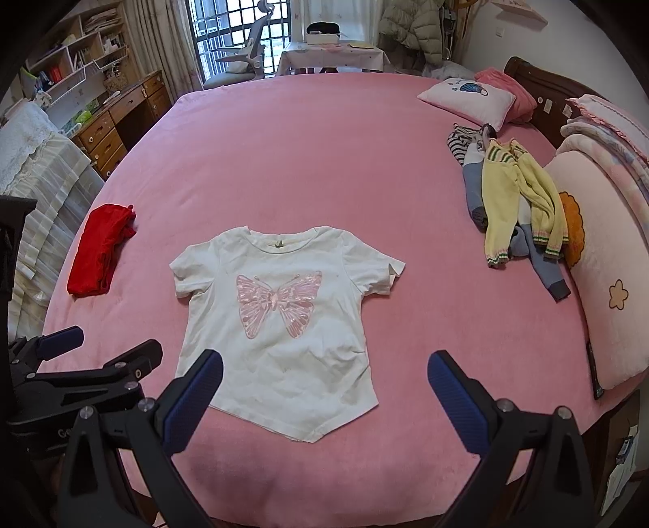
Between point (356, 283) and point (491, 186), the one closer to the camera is point (356, 283).
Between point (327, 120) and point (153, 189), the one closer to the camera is point (153, 189).
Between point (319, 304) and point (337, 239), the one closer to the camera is point (319, 304).
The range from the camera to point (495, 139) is 55 centimetres.
